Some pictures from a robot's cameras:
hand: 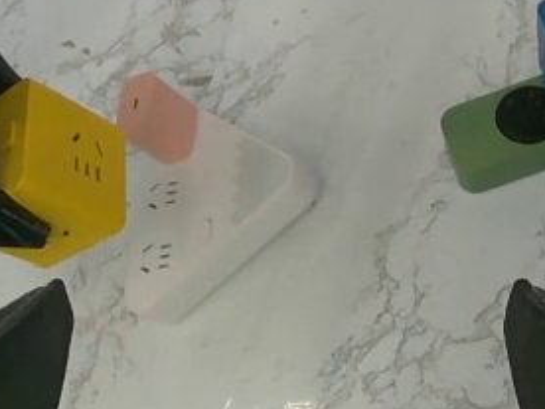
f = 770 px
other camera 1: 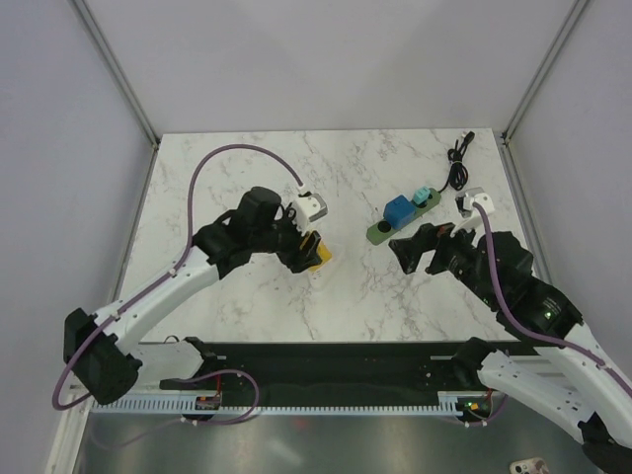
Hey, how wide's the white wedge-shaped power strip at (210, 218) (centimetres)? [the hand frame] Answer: Maybe 11.2 cm.
